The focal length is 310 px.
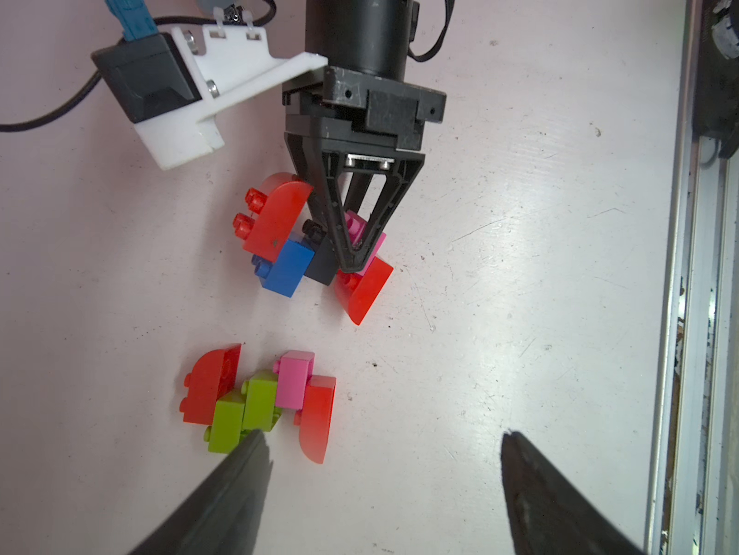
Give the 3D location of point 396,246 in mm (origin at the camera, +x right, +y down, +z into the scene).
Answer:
(23, -24, 258)

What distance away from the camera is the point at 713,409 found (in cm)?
26.0

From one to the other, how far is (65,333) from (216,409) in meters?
0.14

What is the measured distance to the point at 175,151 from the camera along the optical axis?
14.1 cm

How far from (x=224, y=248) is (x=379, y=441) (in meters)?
0.19

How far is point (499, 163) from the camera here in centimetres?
26.7

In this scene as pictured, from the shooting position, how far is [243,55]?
0.455 feet

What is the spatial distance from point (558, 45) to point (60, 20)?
42.7cm

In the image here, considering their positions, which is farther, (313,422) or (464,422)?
(464,422)

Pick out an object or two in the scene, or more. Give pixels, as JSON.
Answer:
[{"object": "red-green-pink chain", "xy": [263, 403]}, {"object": "red-blue-black chain", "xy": [289, 266]}]

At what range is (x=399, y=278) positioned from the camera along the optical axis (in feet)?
0.84

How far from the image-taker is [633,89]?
10.96 inches

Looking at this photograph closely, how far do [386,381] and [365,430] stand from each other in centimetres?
3.9

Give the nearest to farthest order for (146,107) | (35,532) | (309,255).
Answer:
(146,107) < (309,255) < (35,532)

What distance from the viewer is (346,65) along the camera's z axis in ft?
0.48

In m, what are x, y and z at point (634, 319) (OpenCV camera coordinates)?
(0.233, 0.035, 0.264)

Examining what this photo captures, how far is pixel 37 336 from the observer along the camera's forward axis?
24.3 centimetres

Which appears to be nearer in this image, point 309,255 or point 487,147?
point 309,255
